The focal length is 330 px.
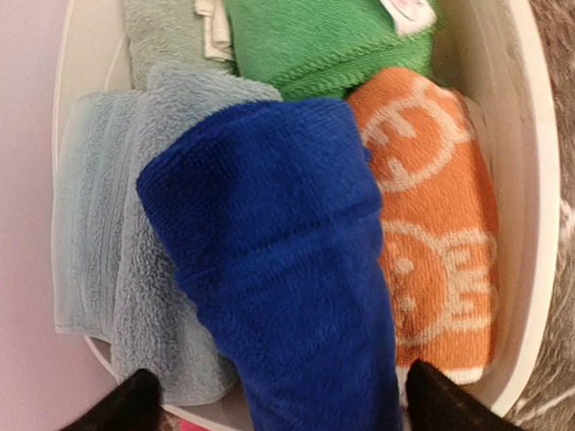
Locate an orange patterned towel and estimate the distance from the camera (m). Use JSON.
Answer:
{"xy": [429, 201], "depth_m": 0.115}

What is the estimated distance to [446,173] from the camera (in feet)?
0.37

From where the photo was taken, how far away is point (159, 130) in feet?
0.40

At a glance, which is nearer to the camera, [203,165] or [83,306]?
[203,165]

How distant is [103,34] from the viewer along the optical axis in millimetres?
206

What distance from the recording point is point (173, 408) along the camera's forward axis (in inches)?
6.42

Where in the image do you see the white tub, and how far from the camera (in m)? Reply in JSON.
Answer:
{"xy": [525, 173], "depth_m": 0.092}

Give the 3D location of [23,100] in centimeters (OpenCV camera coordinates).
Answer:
(-20.3, -8.9, 18.6)

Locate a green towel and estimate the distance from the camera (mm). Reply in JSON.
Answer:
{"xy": [323, 29], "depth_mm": 120}

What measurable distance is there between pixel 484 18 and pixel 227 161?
0.12m

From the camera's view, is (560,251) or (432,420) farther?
(560,251)

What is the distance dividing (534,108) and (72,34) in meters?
0.29

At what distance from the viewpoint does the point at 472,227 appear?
0.11 meters

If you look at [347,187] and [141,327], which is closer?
[347,187]

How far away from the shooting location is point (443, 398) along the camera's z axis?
70 mm

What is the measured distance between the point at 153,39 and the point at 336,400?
222mm

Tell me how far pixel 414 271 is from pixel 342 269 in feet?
0.14

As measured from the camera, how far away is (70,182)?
0.526 ft

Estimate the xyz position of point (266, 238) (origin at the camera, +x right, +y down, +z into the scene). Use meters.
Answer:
(-0.006, 0.006, 0.091)

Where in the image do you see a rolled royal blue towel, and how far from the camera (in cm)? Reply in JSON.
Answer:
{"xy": [275, 269], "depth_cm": 9.1}

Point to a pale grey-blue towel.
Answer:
[122,251]

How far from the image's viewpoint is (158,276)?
0.435 feet
